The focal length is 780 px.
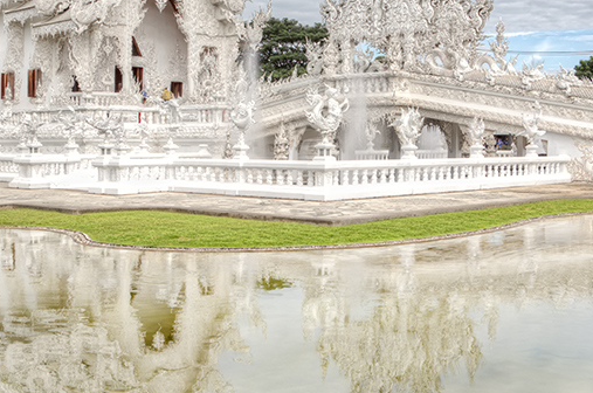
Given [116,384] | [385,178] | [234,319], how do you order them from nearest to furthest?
[116,384] → [234,319] → [385,178]

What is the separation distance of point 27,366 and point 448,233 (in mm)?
6444

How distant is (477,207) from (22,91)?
20718mm

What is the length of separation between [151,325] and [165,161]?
10873mm

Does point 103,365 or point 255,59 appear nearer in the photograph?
point 103,365

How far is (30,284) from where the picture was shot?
7.00 meters

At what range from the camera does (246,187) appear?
47.7 feet

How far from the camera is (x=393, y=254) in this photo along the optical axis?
839 cm

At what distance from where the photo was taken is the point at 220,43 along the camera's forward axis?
2765 centimetres

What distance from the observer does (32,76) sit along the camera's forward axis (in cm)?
2859

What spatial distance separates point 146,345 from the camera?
5036 millimetres

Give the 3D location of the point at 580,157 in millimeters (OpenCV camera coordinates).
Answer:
(7401, -1013, 19738)

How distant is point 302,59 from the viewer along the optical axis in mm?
45933

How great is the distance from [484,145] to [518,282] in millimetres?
16547

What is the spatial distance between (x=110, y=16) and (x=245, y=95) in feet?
25.1

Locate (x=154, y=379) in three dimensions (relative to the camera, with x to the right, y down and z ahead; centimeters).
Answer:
(-76, 99, 438)

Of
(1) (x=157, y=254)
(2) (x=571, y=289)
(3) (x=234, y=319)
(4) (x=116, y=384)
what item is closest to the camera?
(4) (x=116, y=384)

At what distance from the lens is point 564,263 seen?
315 inches

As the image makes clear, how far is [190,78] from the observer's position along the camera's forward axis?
26983 mm

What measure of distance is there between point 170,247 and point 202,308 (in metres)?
2.90

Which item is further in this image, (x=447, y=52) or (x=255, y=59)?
(x=255, y=59)

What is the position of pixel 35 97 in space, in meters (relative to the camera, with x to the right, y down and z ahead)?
(-9.12, -3.50, 28.01)

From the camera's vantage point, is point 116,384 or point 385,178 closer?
point 116,384
